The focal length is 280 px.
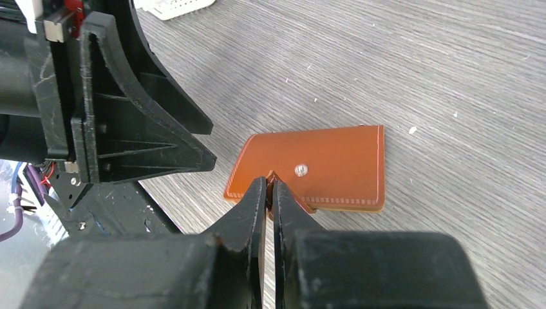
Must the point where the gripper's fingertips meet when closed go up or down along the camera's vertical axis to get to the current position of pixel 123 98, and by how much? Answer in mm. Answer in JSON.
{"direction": "up", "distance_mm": 49}

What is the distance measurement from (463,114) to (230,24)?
233 mm

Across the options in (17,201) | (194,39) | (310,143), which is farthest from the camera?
(17,201)

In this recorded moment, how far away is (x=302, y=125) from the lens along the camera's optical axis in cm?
23.9

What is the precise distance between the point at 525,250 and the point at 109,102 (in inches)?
10.14

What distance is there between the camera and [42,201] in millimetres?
355

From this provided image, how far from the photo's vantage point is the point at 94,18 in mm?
128

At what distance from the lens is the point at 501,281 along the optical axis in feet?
0.552

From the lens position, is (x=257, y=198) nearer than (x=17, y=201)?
Yes

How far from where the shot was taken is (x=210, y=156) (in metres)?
0.208

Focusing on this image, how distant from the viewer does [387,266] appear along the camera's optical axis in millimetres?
31

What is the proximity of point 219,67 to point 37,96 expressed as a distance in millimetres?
171

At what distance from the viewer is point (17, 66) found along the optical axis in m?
0.142

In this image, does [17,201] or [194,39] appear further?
[17,201]

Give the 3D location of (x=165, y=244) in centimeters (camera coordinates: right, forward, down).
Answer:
(-1.3, 3.3, 1.1)

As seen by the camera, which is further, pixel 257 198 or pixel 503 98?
pixel 503 98

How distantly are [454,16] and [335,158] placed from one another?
0.146m

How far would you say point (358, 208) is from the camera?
158 mm

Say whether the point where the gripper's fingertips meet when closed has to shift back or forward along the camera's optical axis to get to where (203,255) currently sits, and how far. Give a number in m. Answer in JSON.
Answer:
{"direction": "back", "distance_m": 0.117}

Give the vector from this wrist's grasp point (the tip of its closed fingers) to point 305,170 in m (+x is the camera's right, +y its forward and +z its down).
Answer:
(0.023, 0.035, -0.007)

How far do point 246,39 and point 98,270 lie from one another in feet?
0.923

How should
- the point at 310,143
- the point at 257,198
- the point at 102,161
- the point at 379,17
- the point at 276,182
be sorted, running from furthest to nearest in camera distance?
the point at 379,17 → the point at 310,143 → the point at 102,161 → the point at 276,182 → the point at 257,198

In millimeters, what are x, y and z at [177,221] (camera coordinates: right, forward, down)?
(-95, 271, 64)

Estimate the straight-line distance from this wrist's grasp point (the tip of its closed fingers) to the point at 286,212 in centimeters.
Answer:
5.4

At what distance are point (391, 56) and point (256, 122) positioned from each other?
0.125 m

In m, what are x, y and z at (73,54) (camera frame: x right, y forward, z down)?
(-0.106, 0.145, -0.053)

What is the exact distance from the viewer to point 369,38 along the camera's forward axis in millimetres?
231
